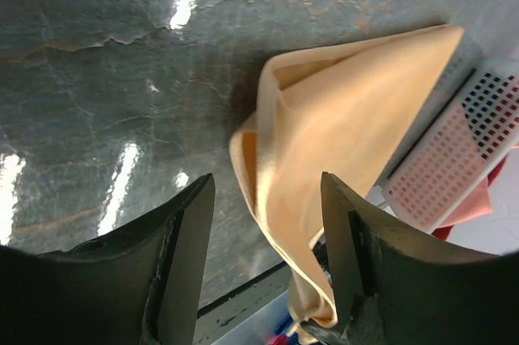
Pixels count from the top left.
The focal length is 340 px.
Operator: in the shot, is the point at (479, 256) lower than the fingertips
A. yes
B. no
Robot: A
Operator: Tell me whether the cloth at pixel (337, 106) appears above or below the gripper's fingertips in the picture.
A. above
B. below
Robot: A
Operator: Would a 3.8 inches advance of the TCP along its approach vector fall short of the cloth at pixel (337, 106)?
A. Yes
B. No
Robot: B
